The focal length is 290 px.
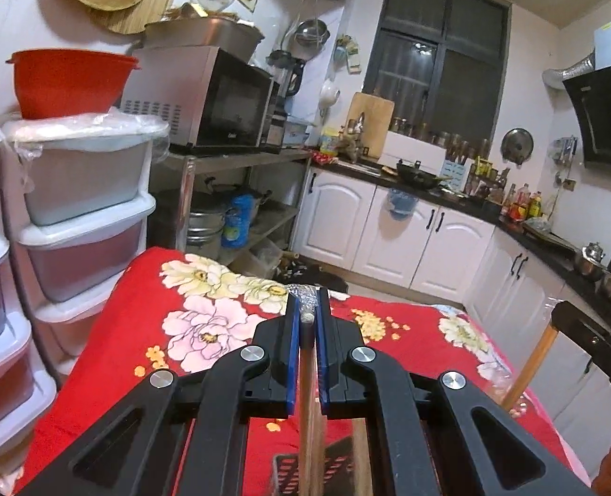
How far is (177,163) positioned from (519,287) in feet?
4.851

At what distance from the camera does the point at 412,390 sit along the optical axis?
0.206ft

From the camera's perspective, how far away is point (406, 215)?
1.614 meters

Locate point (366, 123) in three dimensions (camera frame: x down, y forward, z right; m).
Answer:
(-0.923, 1.985, 0.457)

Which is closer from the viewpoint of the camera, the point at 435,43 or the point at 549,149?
the point at 549,149

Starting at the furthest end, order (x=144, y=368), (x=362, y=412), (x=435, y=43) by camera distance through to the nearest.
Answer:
(x=435, y=43), (x=144, y=368), (x=362, y=412)

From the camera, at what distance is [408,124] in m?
2.015

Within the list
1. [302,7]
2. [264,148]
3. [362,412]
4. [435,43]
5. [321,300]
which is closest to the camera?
[362,412]

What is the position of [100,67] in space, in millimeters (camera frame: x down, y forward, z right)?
(-289, 318, -340)

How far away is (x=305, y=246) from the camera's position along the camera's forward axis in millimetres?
1883

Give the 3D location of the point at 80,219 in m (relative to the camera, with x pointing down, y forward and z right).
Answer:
(-0.043, 0.397, -0.396)

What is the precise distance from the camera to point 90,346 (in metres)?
0.318

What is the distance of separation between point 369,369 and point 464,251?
1.830m

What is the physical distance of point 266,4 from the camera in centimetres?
115.7

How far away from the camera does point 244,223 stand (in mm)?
1041

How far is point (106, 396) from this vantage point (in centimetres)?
25.7

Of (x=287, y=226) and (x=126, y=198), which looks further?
(x=287, y=226)

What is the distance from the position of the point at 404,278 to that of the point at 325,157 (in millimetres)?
909

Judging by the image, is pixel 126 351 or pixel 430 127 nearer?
pixel 126 351

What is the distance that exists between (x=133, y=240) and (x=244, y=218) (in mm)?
498

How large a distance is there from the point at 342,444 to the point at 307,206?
165.1cm

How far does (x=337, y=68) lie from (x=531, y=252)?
1.806 metres

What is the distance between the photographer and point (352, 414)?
66 mm
